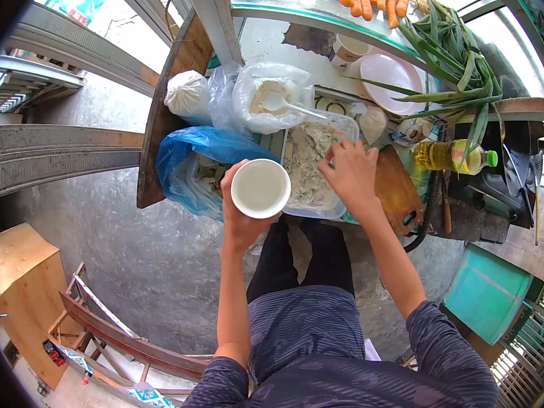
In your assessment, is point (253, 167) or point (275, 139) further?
point (275, 139)

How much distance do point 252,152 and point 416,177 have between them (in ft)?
1.501

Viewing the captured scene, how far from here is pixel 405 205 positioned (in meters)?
0.474

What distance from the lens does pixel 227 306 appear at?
32.2 centimetres

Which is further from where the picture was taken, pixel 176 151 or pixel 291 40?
pixel 291 40

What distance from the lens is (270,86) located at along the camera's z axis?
0.331 metres

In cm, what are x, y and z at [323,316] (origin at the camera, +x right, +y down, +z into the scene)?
(11.9, 27.1, 44.1)

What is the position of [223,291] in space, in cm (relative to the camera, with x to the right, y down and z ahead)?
(-8.2, 14.6, 32.2)

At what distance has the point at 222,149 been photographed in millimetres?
286

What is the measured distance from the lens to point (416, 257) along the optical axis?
1579mm

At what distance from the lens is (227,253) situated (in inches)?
12.33

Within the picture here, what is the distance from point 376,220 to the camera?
28.1 cm

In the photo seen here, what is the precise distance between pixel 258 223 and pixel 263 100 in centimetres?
22.6

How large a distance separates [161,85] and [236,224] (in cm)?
24.6

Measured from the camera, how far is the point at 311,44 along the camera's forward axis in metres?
0.358

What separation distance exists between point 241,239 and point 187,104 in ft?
0.705

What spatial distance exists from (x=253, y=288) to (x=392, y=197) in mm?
463

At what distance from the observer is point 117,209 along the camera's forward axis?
1292 mm

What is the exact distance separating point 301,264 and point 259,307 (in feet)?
3.118

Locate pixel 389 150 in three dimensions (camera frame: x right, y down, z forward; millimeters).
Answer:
(286, -132, 441)
